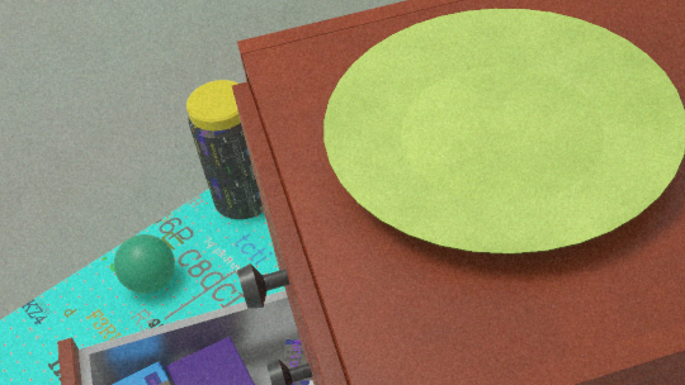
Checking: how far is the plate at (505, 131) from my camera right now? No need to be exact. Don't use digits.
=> five hundred forty-two millimetres
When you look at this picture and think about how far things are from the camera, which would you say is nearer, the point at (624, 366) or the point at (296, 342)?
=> the point at (624, 366)
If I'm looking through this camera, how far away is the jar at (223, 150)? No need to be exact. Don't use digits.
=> eight hundred ninety millimetres
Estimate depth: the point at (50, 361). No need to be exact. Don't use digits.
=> eight hundred seventy-two millimetres
